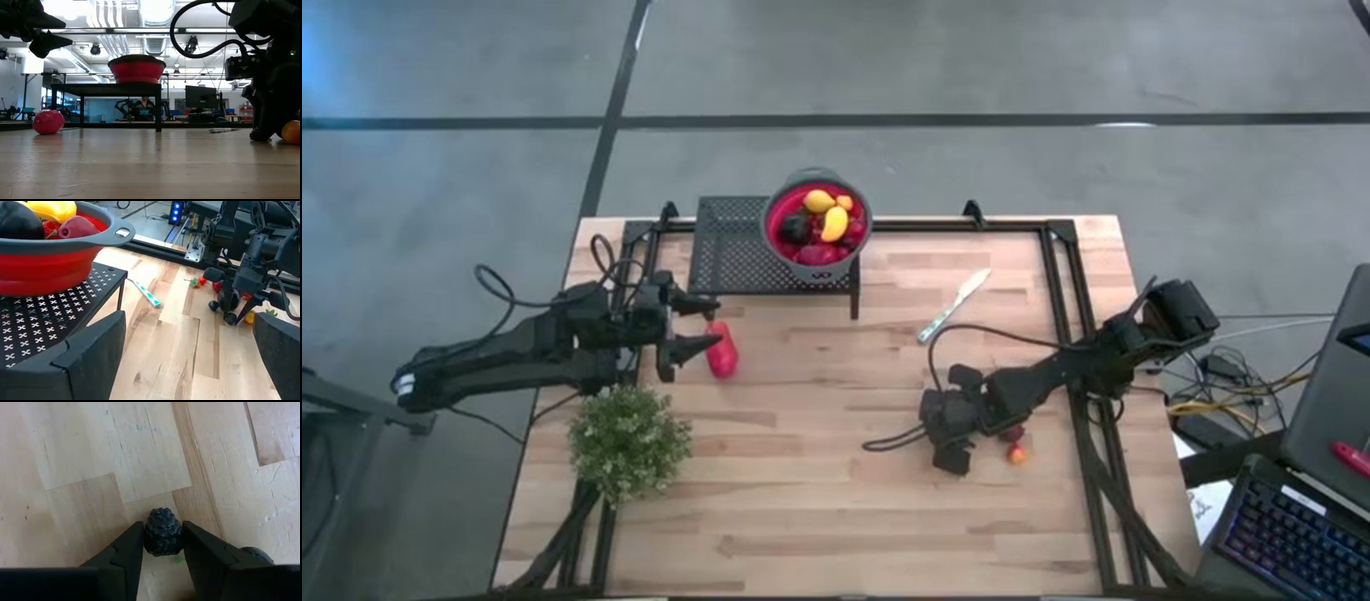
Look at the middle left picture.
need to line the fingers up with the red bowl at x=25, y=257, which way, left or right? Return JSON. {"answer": "left"}
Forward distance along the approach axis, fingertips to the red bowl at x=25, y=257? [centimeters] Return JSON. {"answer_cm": 8.8}
